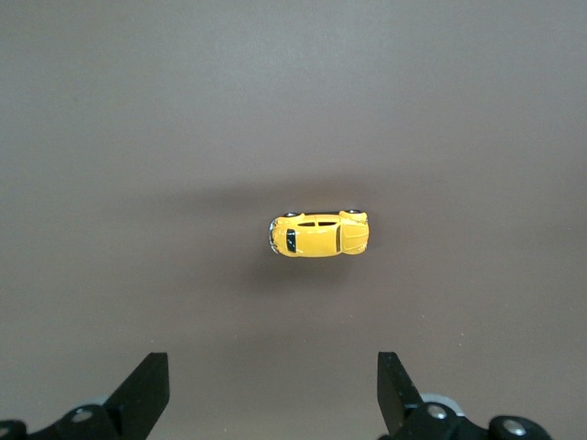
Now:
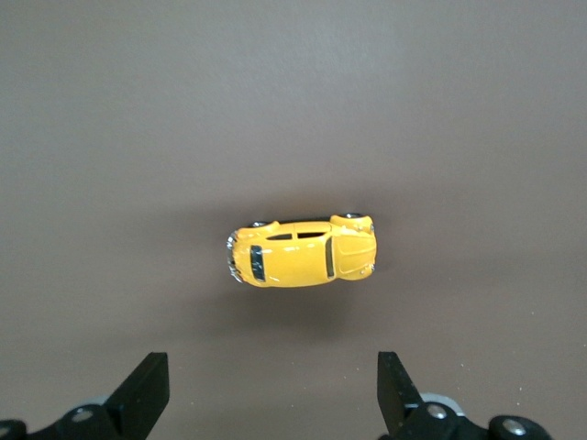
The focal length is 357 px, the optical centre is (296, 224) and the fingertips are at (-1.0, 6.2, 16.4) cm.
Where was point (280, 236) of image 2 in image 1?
[306, 223]
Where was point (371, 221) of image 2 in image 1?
[366, 215]
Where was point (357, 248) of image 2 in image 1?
[356, 234]
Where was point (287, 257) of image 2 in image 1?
[310, 237]
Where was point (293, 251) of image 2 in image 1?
[314, 234]
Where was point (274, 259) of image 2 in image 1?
[302, 239]
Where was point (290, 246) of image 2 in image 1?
[313, 230]
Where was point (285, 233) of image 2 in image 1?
[310, 221]
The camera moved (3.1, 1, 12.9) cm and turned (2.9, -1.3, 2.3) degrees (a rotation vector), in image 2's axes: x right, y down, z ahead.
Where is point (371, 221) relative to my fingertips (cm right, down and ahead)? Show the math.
In image 1: (366, 215)
Lens distortion: small
With the camera's turn undone = (366, 215) rotated by (-2.9, 1.3, -2.3) degrees = (374, 230)
Parallax in y = 230 − 221 = 9 px, too small to triangulate
Depth ≈ 25.8 cm
Right of the camera = (x − centre x) × depth ÷ focal length = (371 − 296) × 25.8 ÷ 357 = 5.4 cm
Down from the camera = (y − centre y) × depth ÷ focal length = (221 − 224) × 25.8 ÷ 357 = -0.2 cm
Offset = (right, down, depth) − fingertips = (5.4, -0.2, 25.8) − (-1.0, 6.2, 16.4) = (6.4, -6.4, 9.4) cm
Would the fingertips close on that exact spot? no
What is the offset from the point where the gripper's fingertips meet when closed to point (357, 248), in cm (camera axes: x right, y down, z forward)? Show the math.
In image 1: (356, 234)
Lens distortion: small
With the camera's turn undone = (356, 234) rotated by (-2.9, 1.3, -2.3) degrees = (365, 250)
Parallax in x = 365 − 357 = 8 px, too small to triangulate
Depth ≈ 24.9 cm
Right of the camera = (x − centre x) × depth ÷ focal length = (357 − 296) × 24.9 ÷ 357 = 4.3 cm
Down from the camera = (y − centre y) × depth ÷ focal length = (248 − 224) × 24.9 ÷ 357 = 1.7 cm
Offset = (right, down, depth) − fingertips = (4.3, 1.7, 24.9) − (-1.0, 6.2, 16.4) = (5.3, -4.5, 8.5) cm
Would the fingertips close on that exact spot? no
